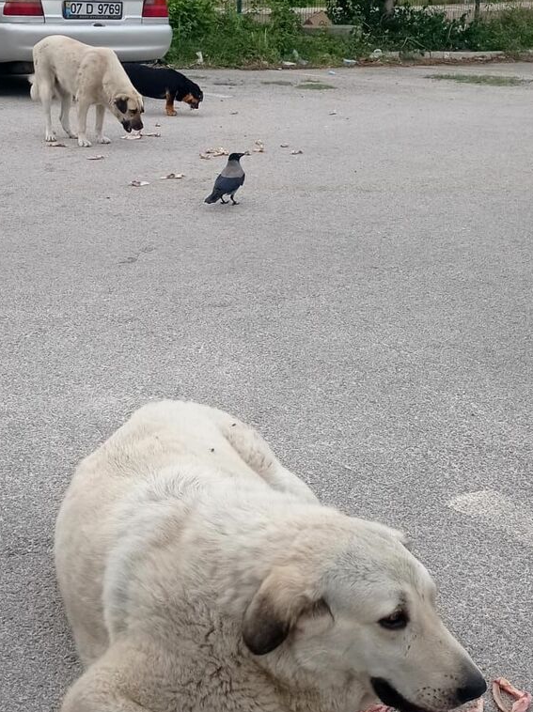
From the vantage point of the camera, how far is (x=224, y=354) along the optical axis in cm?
526

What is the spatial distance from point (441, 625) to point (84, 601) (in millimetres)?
928

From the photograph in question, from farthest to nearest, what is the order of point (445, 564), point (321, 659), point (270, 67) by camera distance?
point (270, 67) > point (445, 564) > point (321, 659)

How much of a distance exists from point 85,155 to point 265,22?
37.6ft

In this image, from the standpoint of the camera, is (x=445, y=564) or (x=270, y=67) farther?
(x=270, y=67)

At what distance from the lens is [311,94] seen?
15735 mm

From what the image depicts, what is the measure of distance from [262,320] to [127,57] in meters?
8.95

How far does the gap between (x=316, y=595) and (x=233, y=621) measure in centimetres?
23

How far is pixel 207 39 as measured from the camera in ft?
63.5

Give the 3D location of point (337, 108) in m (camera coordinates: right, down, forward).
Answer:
(0.88, -3.08, 14.30)

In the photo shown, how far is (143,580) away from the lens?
261cm

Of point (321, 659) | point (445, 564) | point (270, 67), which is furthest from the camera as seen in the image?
point (270, 67)

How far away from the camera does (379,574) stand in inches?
95.2

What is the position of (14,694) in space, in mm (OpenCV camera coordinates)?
(-635, 855, 2783)

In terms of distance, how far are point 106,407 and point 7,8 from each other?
32.1 feet

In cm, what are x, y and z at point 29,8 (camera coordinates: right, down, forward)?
(-272, -396, 1307)

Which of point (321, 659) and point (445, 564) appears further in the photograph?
point (445, 564)

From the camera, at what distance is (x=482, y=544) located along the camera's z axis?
3.59 meters

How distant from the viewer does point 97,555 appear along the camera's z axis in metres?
2.81

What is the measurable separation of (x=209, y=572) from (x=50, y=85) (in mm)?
9248

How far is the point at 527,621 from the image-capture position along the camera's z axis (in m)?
3.18

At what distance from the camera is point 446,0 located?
105ft
